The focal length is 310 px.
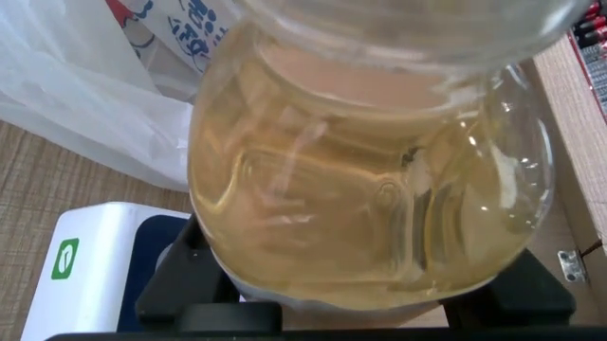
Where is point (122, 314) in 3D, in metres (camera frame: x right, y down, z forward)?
(-0.069, 0.056, 0.118)

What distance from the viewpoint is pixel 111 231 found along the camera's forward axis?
0.419 ft

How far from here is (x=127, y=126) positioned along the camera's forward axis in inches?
5.09

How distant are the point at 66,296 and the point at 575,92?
0.34 meters

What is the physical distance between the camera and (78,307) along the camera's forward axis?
0.12 meters

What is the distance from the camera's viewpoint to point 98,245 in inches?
5.00

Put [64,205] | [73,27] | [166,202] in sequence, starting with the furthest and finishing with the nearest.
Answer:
[166,202], [64,205], [73,27]

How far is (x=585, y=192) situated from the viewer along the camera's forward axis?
0.22 metres

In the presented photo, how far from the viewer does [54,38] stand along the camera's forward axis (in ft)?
0.35

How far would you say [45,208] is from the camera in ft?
0.49

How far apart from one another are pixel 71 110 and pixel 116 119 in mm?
18

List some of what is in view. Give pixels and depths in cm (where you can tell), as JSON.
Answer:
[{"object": "bottle", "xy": [370, 199]}, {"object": "scanner", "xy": [89, 266], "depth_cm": 12.4}, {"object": "bag", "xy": [104, 85], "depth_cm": 12.0}]

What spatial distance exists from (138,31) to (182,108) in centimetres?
11.0

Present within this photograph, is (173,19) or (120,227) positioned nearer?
(120,227)

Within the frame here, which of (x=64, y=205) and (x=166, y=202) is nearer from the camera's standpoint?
(x=64, y=205)

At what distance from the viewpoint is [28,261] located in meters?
0.14

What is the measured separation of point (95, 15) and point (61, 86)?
30 millimetres

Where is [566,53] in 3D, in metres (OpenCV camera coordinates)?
(0.206, -0.091, 0.242)
